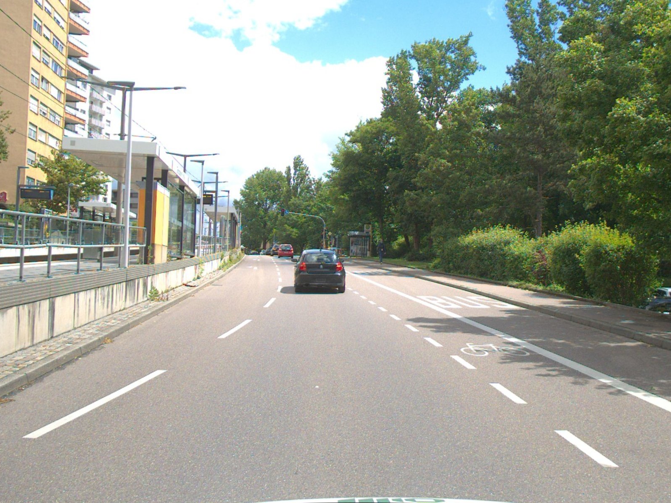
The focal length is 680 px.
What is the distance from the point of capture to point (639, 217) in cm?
1689

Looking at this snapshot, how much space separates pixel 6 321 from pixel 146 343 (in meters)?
2.74

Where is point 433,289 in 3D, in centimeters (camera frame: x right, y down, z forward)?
(372, 135, 2560)

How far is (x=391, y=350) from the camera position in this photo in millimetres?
10366

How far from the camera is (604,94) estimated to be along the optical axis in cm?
1384

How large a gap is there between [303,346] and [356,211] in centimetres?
6089

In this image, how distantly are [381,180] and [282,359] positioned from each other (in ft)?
202

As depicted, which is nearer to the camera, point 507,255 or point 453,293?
point 453,293

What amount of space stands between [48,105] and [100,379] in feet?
255

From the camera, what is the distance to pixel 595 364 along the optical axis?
914cm

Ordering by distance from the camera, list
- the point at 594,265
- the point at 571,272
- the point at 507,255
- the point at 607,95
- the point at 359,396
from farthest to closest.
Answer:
the point at 507,255 > the point at 571,272 > the point at 594,265 > the point at 607,95 > the point at 359,396

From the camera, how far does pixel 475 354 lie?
389 inches

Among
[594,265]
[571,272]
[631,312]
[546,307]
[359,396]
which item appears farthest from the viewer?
[571,272]

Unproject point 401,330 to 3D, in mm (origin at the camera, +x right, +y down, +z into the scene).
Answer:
(1270, 1440, 12889)

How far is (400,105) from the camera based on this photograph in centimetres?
5659

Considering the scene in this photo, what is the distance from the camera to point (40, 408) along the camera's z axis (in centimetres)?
645

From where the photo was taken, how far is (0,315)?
824 centimetres

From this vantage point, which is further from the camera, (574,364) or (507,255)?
(507,255)

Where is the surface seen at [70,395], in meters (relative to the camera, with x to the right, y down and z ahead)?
(-2.71, 1.41, 7.04)

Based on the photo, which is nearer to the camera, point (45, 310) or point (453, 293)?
point (45, 310)

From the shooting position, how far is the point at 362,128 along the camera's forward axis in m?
70.9

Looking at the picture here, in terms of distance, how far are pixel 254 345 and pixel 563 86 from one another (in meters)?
9.84

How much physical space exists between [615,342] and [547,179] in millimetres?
26396
